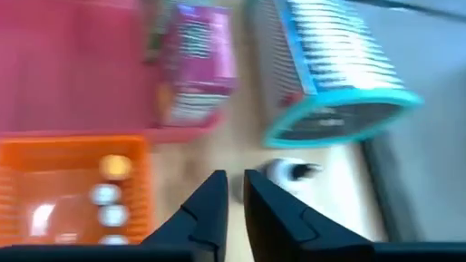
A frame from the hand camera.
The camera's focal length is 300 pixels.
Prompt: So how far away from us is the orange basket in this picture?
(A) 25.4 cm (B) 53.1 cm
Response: A

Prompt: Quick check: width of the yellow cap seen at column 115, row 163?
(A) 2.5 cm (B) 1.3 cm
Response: A

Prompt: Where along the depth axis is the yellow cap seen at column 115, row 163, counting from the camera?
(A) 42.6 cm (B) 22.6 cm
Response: B

